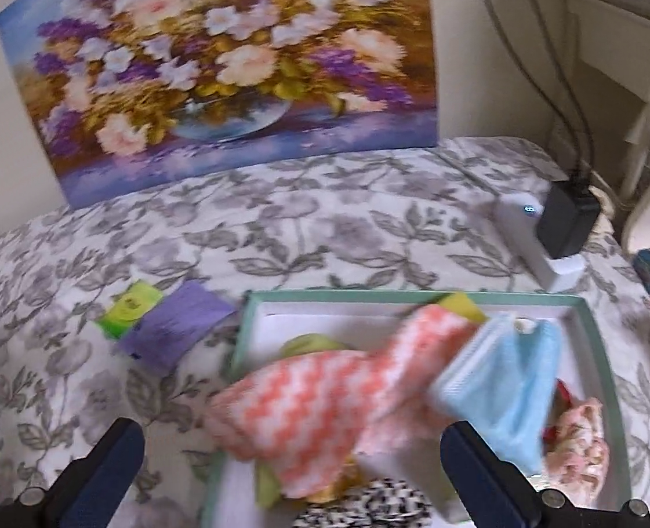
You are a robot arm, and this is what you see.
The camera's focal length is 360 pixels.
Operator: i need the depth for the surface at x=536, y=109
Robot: 49.7 centimeters
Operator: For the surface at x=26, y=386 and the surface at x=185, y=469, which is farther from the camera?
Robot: The surface at x=26, y=386
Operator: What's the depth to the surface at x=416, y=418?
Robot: 20.6 centimeters
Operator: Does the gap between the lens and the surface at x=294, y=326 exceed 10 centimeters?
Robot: Yes
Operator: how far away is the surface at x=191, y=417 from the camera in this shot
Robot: 24.5 centimeters
